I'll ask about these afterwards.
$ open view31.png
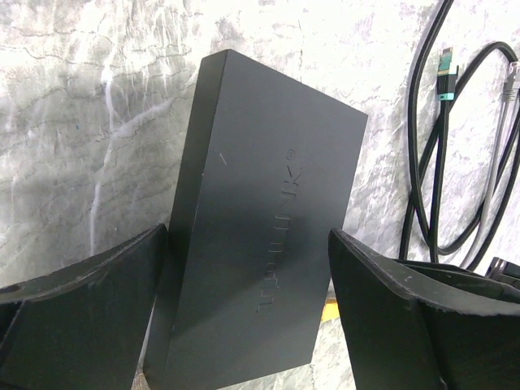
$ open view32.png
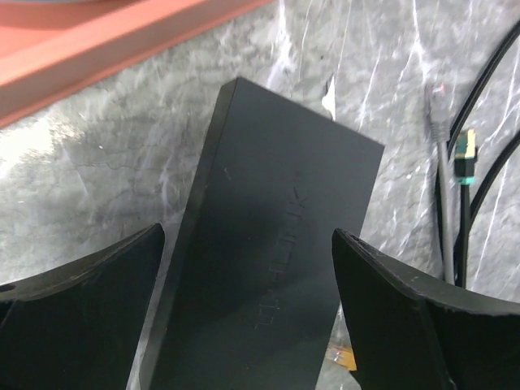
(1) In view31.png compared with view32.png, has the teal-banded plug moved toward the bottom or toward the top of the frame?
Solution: toward the top
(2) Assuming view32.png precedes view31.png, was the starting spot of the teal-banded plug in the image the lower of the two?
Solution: yes
